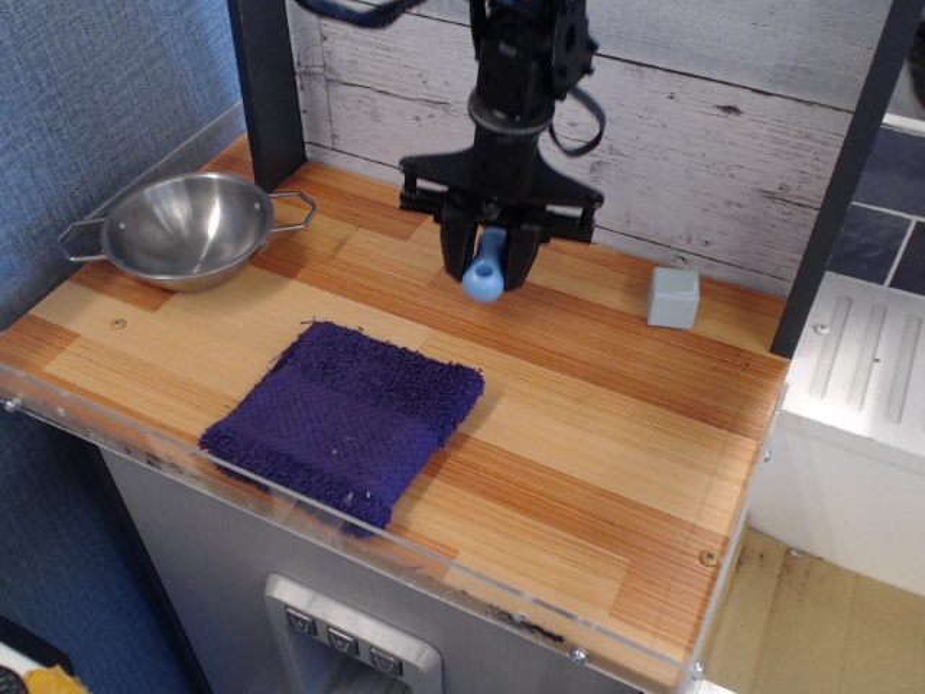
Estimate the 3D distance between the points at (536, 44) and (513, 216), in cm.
9.7
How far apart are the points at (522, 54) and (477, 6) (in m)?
0.028
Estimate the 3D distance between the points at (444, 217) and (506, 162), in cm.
4.7
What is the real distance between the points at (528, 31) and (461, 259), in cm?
12.7
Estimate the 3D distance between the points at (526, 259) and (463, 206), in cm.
4.3
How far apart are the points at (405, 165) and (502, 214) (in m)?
0.055
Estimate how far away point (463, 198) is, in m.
0.445
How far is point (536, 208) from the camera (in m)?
0.442
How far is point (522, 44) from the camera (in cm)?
37.3
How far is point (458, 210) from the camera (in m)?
0.443
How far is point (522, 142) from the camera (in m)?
0.404
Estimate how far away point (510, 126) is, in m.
0.392
